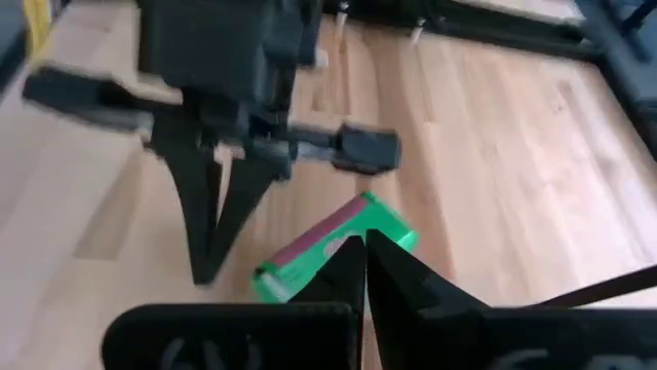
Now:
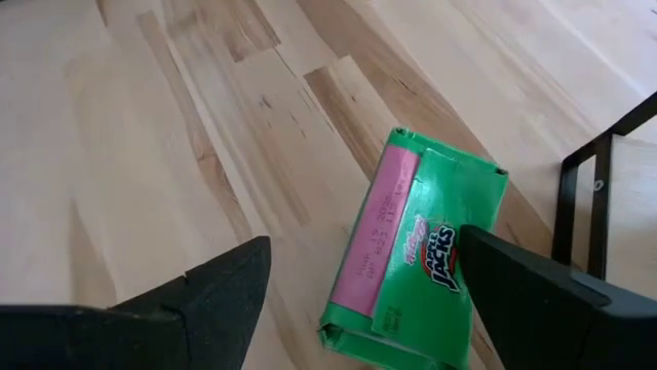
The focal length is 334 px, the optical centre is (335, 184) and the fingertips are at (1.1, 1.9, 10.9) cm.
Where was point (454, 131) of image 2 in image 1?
[433, 238]
